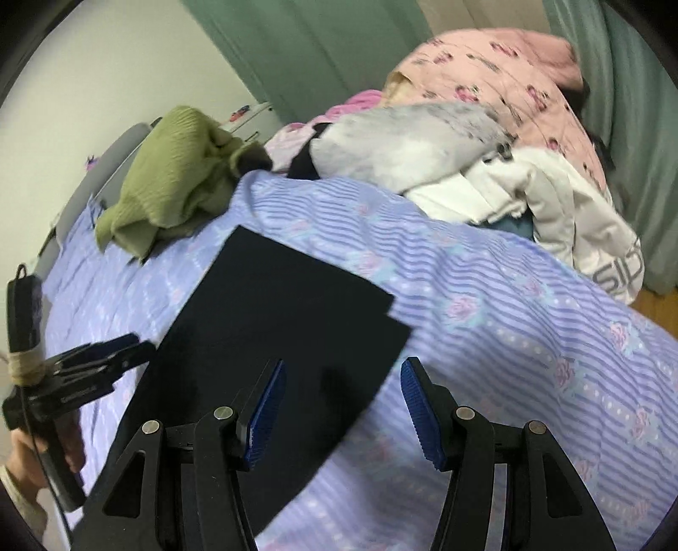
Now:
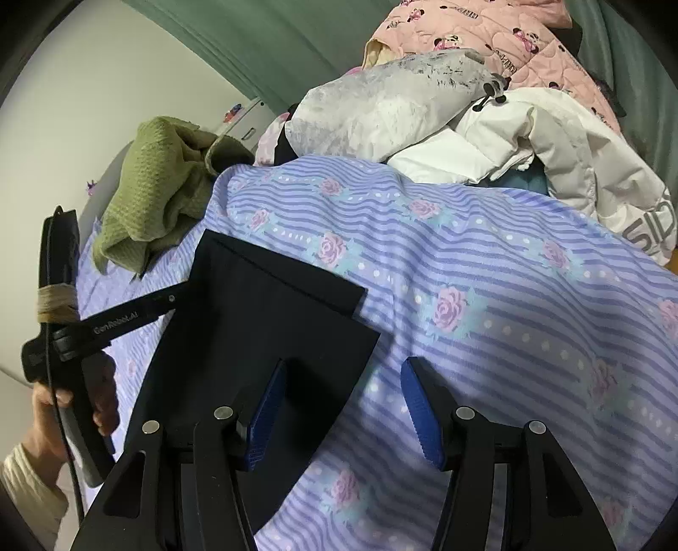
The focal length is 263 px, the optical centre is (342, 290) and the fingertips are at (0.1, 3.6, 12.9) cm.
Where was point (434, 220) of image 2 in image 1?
[450, 249]
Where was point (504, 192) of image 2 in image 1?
[500, 235]
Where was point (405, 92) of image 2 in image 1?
[430, 137]
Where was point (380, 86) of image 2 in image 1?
[409, 127]
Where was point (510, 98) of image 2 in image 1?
[516, 157]
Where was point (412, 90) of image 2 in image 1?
[437, 136]
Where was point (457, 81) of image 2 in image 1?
[475, 136]
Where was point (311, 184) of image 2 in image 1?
[348, 206]
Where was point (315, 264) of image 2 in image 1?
[354, 273]
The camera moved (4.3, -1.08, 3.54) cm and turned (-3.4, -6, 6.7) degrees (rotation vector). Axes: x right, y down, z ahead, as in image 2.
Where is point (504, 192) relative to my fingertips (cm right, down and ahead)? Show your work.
In image 1: (500, 235)
Lens distortion: large, but it mostly cancels out here
Corrected for the turn = (500, 235) rotated by (3.4, 6, -6.7) degrees = (534, 192)
Parallax in x = 534 - 504 = 30 px
Pixels from centre = 534 - 342 = 192 px
Depth = (focal length * move right - pixels from centre * move ahead) / parallax = (263 * 4.3 - 192 * 3.54) / 30 = (1130.9 - 679.68) / 30 = 451.22 / 30 = 15.0 cm
Right of the camera ≈ 11.5 cm
Down from the camera ≈ -7.0 cm
Offset = (right, down, depth) - fingertips = (11.5, -7.0, 15.0) - (0.1, 3.6, 12.9) = (11.4, -10.6, 2.1) cm
Between the fingers? no
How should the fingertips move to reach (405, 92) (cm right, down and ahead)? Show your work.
In image 1: (430, 137)
Lens distortion: large, but it mostly cancels out here
Corrected for the turn = (430, 137) rotated by (3.4, 6, -6.7) degrees = (445, 97)
Parallax in x = 445 - 405 = 40 px
Pixels from centre = 445 - 342 = 103 px
Depth = (focal length * move right - pixels from centre * move ahead) / parallax = (263 * 4.3 - 103 * 3.54) / 40 = (1130.9 - 364.62) / 40 = 766.28 / 40 = 19.2 cm
Right of the camera ≈ 6.0 cm
Down from the camera ≈ -19.0 cm
Offset = (right, down, depth) - fingertips = (6.0, -19.0, 19.2) - (0.1, 3.6, 12.9) = (5.9, -22.6, 6.3) cm
Between the fingers? no
